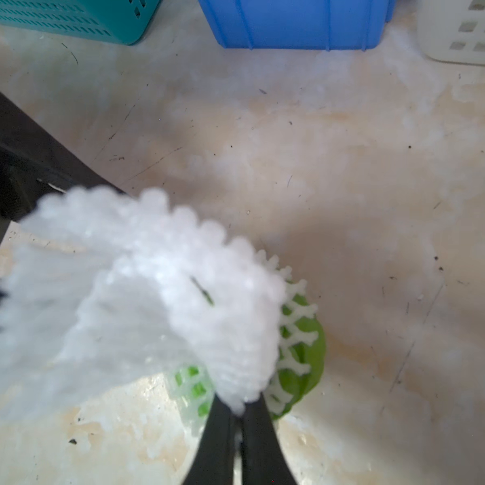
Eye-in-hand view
- How should the jaws travel relative to themselves to get to the teal basket at (108, 21) in cm?
- Left by 10.5 cm / up by 13.8 cm / forward by 21.4 cm
